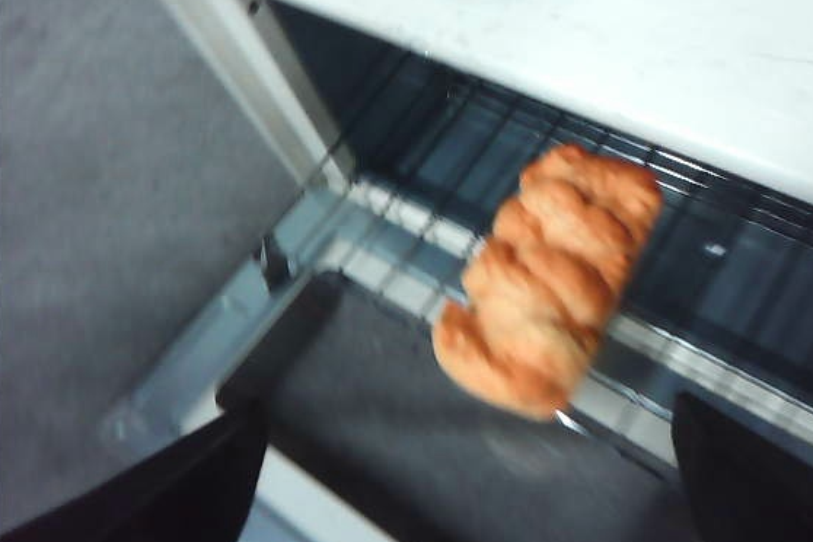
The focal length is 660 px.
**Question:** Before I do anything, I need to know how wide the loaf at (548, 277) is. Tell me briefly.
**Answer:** 52 mm wide.

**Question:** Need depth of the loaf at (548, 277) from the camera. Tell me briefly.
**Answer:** It's 223 mm away.

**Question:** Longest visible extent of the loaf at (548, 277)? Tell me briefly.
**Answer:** 98 mm, roughly.

